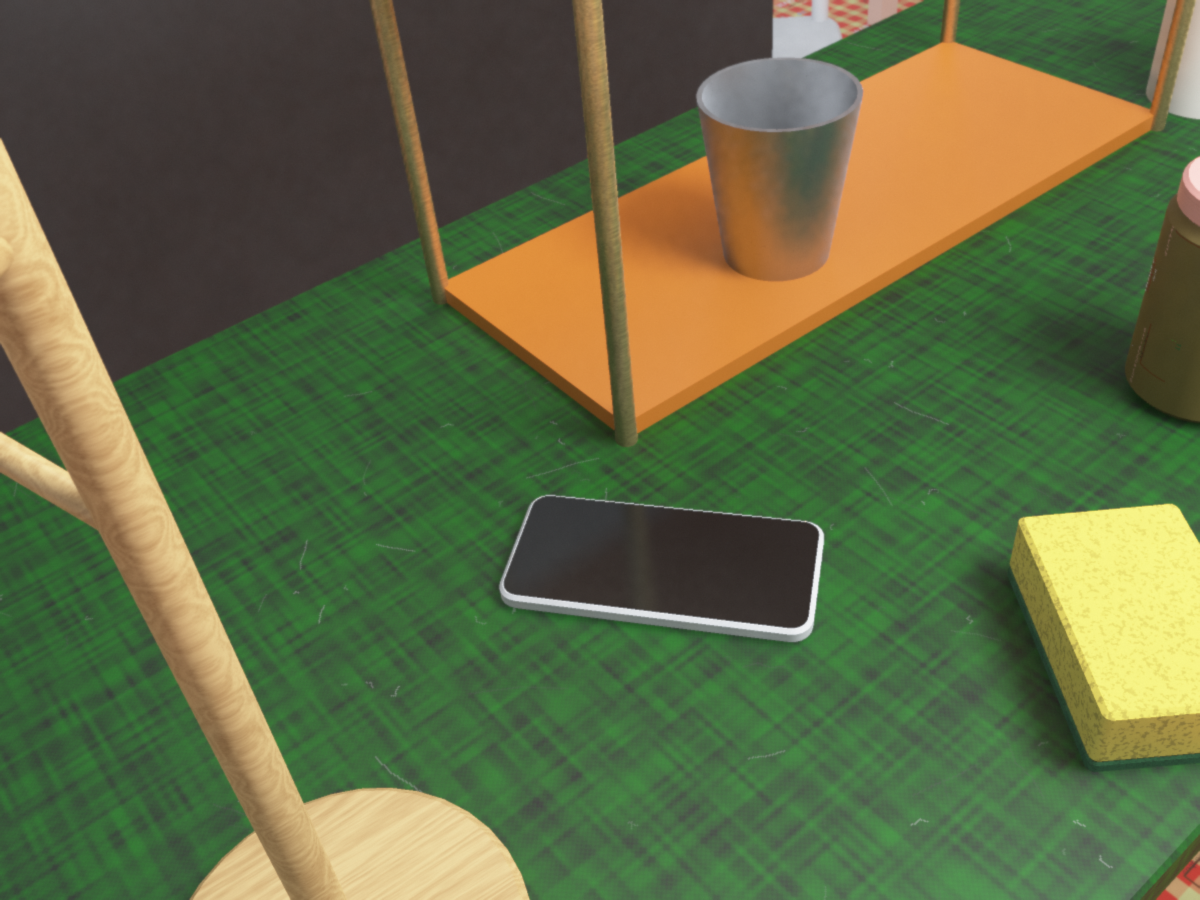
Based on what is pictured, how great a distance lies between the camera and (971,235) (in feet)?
2.408

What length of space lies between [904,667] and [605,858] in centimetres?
14.9

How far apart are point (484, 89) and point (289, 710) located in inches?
32.61

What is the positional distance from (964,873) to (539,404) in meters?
0.326

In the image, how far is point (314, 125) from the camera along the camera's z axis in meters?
1.088

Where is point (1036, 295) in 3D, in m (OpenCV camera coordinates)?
(0.250, -0.089, 0.683)

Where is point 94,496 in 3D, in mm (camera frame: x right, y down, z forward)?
(-109, 10, 256)

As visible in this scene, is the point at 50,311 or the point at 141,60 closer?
the point at 50,311

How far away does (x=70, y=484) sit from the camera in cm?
27.4

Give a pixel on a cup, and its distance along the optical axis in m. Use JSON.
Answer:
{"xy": [778, 168], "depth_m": 0.635}

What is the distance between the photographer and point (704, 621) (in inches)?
20.31

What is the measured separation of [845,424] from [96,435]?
17.11 inches

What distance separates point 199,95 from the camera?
100.6 cm

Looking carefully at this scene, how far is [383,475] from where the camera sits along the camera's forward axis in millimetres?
615

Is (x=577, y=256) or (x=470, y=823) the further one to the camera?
(x=577, y=256)

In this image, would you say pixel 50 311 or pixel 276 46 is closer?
pixel 50 311

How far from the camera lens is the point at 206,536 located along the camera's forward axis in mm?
592

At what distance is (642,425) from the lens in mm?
622
